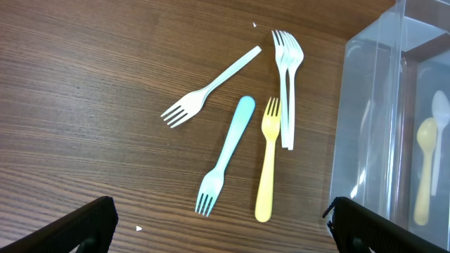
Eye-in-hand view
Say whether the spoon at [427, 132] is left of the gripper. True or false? false
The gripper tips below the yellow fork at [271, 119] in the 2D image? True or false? true
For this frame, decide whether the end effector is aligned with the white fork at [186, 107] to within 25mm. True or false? false
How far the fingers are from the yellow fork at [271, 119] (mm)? roughly 223mm
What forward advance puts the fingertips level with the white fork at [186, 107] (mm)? roughly 196mm
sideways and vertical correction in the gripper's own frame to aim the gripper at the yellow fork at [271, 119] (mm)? 61mm to the right, 54mm down
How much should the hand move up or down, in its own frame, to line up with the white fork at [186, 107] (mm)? 32mm down
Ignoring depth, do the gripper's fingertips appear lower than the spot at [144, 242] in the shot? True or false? false
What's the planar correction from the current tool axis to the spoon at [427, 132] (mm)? 318mm to the right, 92mm down
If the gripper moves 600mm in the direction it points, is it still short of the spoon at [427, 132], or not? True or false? false
